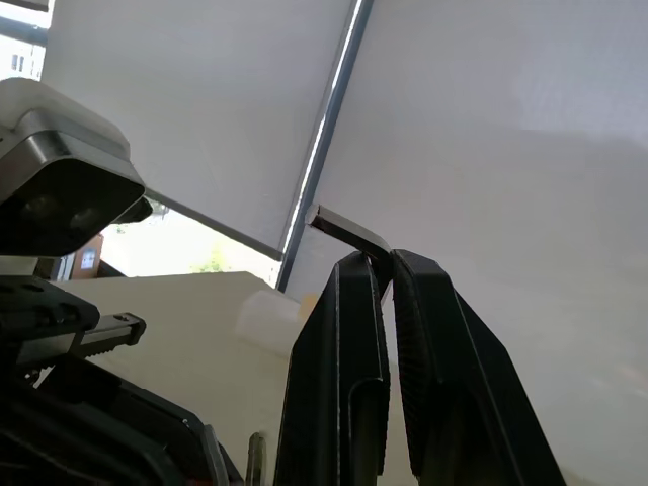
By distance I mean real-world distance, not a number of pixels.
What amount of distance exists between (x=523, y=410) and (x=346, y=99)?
37.90 inches

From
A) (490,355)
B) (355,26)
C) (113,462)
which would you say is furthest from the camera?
(355,26)

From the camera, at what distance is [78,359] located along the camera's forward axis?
0.142 m

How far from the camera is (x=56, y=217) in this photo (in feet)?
0.386

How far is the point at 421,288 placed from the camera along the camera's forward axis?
7.5 centimetres

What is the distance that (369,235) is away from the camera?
0.339 ft

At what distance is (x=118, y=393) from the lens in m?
0.138

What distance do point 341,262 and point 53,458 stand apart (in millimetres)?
89

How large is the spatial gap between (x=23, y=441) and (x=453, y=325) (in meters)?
0.112

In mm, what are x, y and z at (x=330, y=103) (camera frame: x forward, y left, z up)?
(949, -22, 323)

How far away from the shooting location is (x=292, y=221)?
1.037 m

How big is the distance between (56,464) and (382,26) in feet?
3.217

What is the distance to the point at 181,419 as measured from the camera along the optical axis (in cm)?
14.0

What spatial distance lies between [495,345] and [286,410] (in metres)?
0.036

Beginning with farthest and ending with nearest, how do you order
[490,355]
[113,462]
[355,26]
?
[355,26] → [113,462] → [490,355]

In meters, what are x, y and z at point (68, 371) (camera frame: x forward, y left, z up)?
(0.139, 0.089, -0.046)

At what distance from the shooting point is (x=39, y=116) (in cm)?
10.9

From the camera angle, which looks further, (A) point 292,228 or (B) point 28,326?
(A) point 292,228

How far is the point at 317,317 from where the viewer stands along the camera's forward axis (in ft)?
0.238

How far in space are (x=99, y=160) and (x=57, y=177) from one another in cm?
1.3

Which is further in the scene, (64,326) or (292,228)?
(292,228)

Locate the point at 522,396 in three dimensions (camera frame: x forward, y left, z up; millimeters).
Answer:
(61, -31, -24)
